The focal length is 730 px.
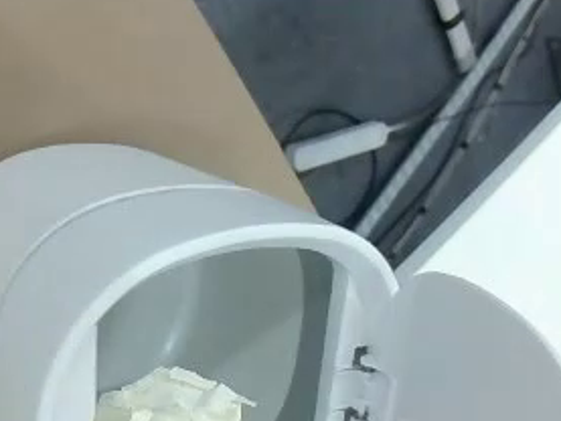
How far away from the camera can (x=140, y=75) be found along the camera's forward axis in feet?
1.024

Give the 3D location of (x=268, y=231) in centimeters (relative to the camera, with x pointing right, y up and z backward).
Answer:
(-0.3, -0.6, -20.0)

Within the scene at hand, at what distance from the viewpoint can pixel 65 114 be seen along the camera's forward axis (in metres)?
0.295

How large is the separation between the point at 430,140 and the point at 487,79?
0.953 feet

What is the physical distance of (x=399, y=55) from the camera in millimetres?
1630

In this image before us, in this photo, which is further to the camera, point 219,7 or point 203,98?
point 219,7

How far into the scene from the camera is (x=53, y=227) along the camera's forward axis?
0.211m

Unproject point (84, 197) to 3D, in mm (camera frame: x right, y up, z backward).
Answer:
(-60, 5, -222)

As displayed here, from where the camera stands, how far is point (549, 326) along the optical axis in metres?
0.601

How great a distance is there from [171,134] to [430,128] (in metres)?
1.443

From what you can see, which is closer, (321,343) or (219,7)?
(321,343)

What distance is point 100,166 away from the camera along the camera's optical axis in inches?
9.87

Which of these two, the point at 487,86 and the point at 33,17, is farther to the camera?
the point at 487,86

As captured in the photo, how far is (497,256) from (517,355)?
361mm

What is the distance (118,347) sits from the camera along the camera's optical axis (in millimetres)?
306

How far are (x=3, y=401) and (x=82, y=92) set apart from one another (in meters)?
0.150

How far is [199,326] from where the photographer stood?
1.030 feet
